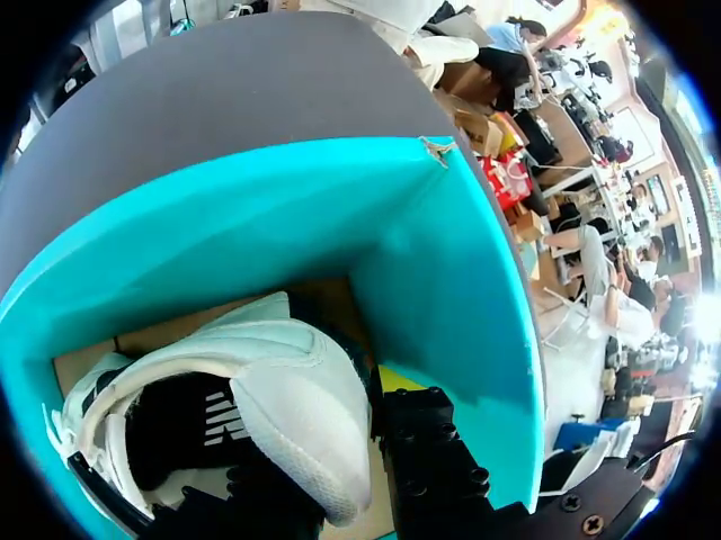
(1) which of the spot at [375, 271] and the spot at [366, 299] does the camera see from farther away
Solution: The spot at [366, 299]
(2) Which has more distance from the camera: the spot at [544, 249] or the spot at [539, 197]?
Solution: The spot at [544, 249]
(3) Which object, the spot at [526, 347] or the spot at [337, 223], has more distance to the camera?
Solution: The spot at [337, 223]
